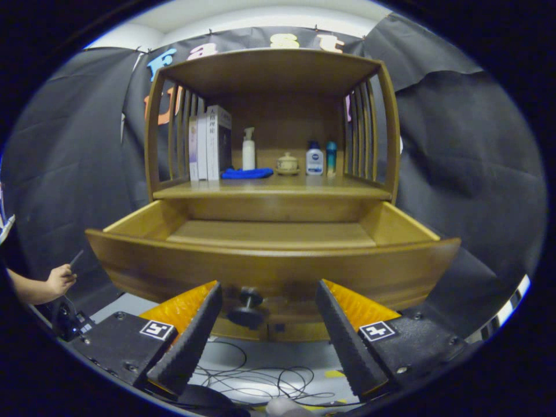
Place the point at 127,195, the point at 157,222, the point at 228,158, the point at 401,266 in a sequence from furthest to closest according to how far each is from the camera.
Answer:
1. the point at 127,195
2. the point at 228,158
3. the point at 157,222
4. the point at 401,266

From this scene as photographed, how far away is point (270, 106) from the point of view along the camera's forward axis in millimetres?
597

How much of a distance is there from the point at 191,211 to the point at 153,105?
0.351 meters

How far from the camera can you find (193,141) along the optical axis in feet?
1.664

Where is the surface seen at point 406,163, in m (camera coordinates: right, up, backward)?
(0.673, 0.271, -0.778)

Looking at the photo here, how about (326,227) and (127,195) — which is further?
(127,195)

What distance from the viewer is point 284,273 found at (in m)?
0.158

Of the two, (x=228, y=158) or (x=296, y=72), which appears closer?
(x=296, y=72)

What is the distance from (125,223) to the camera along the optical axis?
24.0 centimetres

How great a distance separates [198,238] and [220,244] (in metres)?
0.066

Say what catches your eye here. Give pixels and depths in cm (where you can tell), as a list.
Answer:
- flat dark plate (121,344)
- square black-and-white marker (157,329): 5.6 cm
- knob (247,307): 14.6 cm

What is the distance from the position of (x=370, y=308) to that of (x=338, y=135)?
0.686 metres

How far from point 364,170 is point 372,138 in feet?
0.382

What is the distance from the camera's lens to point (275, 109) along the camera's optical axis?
1.972 feet

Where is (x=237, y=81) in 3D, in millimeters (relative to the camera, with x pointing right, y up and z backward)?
(-126, 462, -445)

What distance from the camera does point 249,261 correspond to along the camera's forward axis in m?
0.155

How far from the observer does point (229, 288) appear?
16.9 cm

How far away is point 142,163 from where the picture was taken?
81.6cm
